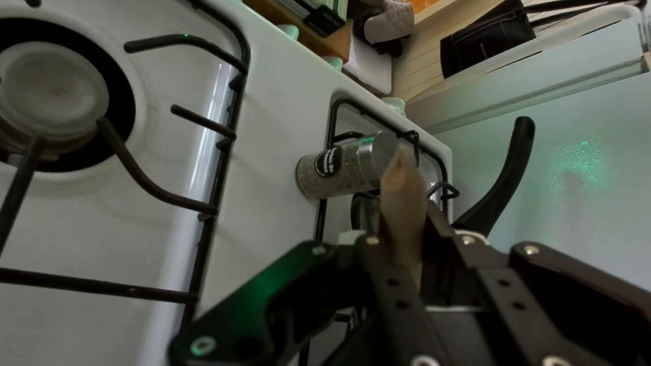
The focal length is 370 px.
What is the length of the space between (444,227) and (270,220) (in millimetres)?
193

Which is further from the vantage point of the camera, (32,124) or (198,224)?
(198,224)

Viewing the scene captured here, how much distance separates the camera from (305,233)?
1.091 ft

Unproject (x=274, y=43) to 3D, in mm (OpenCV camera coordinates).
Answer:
(-50, -131, 346)

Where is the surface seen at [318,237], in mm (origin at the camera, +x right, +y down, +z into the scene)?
(-9, 49, 341)

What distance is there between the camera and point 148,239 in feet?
0.858

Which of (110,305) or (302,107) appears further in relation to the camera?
(302,107)

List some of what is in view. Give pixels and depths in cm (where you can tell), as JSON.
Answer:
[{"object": "glass jar", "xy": [338, 170]}, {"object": "wooden utensil", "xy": [402, 185], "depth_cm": 14.3}, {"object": "table", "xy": [274, 112], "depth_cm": 33.2}]

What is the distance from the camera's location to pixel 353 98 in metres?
0.417

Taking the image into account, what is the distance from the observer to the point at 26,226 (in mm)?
219

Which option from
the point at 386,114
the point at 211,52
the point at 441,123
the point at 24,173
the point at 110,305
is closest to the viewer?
the point at 24,173

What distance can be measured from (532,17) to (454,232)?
5.079ft

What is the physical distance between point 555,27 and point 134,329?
5.141 ft

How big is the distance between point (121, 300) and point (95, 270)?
1.02 inches

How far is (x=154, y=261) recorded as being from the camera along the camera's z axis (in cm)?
26.1

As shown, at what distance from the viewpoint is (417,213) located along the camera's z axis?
0.483 feet

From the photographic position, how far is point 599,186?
1.587 feet

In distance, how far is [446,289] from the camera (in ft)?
0.431
